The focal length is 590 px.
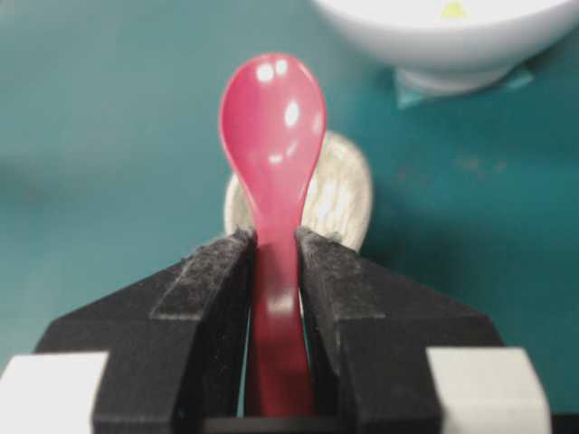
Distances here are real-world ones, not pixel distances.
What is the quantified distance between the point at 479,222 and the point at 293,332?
0.473 ft

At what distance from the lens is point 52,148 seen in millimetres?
342

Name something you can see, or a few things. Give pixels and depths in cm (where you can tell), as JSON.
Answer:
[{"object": "pink-red spoon", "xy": [272, 136]}, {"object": "small speckled beige dish", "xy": [339, 203], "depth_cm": 25.7}, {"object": "white bowl", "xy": [452, 46], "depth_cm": 23.2}, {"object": "yellow hexagonal prism block", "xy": [452, 12]}]

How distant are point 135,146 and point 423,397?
0.287m

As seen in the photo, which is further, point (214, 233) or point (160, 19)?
point (160, 19)

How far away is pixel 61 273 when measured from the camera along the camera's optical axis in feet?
0.926

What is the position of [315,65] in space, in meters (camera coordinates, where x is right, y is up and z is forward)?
(0.017, 0.094, 0.344)

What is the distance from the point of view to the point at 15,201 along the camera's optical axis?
0.320m

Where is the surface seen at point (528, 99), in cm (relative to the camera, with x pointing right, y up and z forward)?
(12.2, 6.3, 29.5)

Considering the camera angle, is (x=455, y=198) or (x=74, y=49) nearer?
(x=455, y=198)

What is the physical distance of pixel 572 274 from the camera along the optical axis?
0.762 ft

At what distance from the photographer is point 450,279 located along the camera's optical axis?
0.241 m

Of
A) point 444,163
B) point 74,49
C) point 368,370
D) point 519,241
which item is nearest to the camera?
point 368,370

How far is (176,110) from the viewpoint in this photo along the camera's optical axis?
13.48 inches

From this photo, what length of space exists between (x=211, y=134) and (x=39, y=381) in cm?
26.2

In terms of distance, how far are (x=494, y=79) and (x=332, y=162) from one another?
0.329ft

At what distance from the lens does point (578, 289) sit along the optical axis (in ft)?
0.748

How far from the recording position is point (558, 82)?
298mm
